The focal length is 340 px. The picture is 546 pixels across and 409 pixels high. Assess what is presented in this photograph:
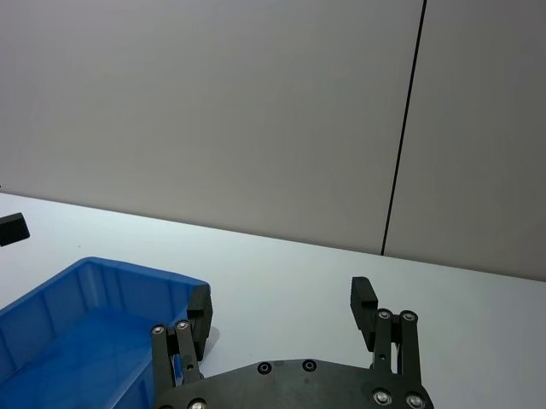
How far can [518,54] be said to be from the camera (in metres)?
0.426

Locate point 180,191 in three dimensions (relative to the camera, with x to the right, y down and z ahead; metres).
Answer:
(-0.179, -0.027, 0.660)

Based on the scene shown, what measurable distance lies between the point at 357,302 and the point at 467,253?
0.476 m

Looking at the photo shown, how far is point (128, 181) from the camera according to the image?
2.254ft

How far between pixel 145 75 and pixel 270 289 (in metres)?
0.431

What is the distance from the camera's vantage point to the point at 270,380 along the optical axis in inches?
3.98

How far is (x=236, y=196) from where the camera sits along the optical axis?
0.629 metres

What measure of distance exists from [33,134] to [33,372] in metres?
0.563

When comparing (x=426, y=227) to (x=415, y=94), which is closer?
(x=415, y=94)

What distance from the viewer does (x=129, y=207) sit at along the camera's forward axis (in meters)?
0.715

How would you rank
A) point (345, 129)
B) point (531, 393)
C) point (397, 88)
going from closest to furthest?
point (531, 393), point (397, 88), point (345, 129)

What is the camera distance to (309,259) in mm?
561

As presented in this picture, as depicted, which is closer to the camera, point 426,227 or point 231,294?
point 231,294

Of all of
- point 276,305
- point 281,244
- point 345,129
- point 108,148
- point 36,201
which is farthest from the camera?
point 36,201

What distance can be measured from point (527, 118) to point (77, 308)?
63.0 cm

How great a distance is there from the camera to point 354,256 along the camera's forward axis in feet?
1.882

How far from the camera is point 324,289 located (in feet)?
1.602

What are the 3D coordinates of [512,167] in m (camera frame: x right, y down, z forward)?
(0.344, -0.054, 0.475)

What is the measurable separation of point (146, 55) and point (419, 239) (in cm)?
56.2

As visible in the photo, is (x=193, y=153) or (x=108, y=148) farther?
(x=108, y=148)

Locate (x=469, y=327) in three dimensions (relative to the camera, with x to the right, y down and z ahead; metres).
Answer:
(0.249, 0.155, 0.419)

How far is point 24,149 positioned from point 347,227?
0.719 meters

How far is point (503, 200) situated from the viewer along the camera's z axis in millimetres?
495
